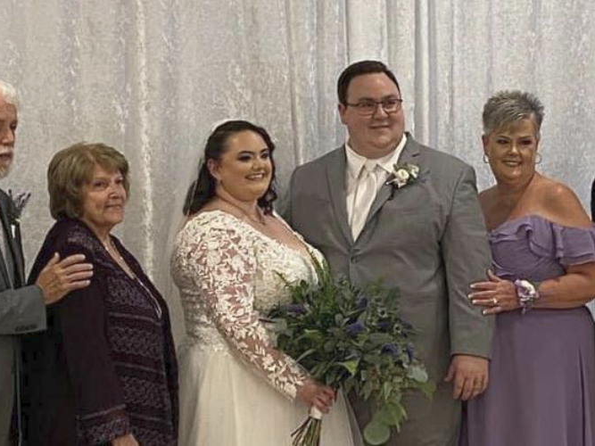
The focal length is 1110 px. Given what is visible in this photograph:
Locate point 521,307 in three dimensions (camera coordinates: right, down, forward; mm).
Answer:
(681, 256, 3375)

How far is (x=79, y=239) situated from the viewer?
2.95 metres

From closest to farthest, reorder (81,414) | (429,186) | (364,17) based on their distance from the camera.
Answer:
(81,414)
(429,186)
(364,17)

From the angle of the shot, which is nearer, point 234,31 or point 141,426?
point 141,426

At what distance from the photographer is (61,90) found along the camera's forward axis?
3571 mm

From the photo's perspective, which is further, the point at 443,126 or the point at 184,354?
the point at 443,126

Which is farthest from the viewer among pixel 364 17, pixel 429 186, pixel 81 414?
pixel 364 17

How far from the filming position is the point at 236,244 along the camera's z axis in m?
3.13

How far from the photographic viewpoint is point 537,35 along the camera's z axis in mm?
4203

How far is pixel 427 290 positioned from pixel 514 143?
550 millimetres

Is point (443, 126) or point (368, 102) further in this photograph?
point (443, 126)

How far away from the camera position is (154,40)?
3.69 meters

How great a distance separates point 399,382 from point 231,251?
59cm

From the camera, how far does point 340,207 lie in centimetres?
341

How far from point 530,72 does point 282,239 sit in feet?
4.64

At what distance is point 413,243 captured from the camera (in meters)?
3.32

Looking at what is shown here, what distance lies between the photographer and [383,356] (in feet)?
9.97

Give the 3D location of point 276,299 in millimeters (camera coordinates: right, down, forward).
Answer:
(-59, 220, 3216)

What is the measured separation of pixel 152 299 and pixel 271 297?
354 mm

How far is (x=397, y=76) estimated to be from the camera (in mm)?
4080

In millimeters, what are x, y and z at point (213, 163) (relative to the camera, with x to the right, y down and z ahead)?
(-250, -177, 3327)

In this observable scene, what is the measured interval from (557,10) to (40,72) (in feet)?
6.40

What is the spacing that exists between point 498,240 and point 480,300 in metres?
0.24
